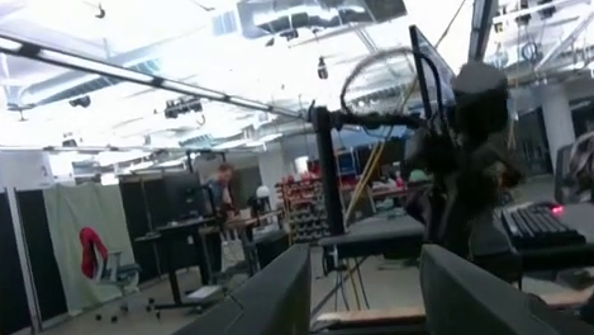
Of the spot at pixel (x=380, y=236) and the spot at pixel (x=171, y=189), the one sitting further away is the spot at pixel (x=171, y=189).
The distance from the camera to the spot at pixel (x=180, y=204) comes out to four hundred eighty-two centimetres.
The spot at pixel (x=146, y=199) lies at roughly four hundred eighty-six centimetres from the camera.
Between the spot at pixel (x=74, y=118) and the spot at pixel (x=290, y=324), the one lying at greater depth is the spot at pixel (x=74, y=118).
Seen from the camera, the spot at pixel (x=265, y=127) lies at a depth of five hundred fifty-two centimetres.
